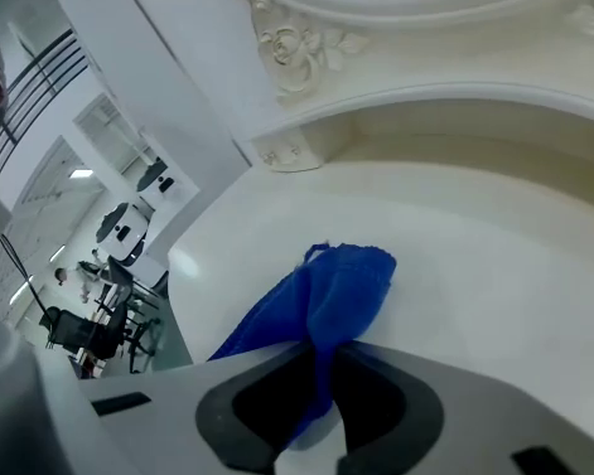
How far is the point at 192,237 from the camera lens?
407 mm

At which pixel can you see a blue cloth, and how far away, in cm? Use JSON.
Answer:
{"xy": [324, 299], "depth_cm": 10.2}

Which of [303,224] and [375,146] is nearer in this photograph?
[303,224]

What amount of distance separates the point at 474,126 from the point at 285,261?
0.276 metres

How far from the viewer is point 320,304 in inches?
3.99

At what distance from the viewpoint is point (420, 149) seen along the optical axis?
20.0 cm

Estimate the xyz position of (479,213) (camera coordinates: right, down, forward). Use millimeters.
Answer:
(145, -22, 112)

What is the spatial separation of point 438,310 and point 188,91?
981 mm

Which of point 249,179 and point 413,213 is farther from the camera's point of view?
point 249,179

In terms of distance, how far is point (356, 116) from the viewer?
285 mm

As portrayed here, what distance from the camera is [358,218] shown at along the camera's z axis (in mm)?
179

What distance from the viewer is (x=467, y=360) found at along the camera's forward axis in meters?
0.066

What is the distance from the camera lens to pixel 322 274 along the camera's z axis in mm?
110

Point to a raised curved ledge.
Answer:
[483,92]

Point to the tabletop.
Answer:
(521, 299)

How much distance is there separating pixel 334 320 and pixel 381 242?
0.083 metres

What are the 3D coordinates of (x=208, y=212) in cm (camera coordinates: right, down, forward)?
(-21.8, -6.3, 45.7)

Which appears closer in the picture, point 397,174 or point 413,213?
point 413,213

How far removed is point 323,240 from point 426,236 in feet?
0.309

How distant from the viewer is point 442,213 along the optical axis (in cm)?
13.2
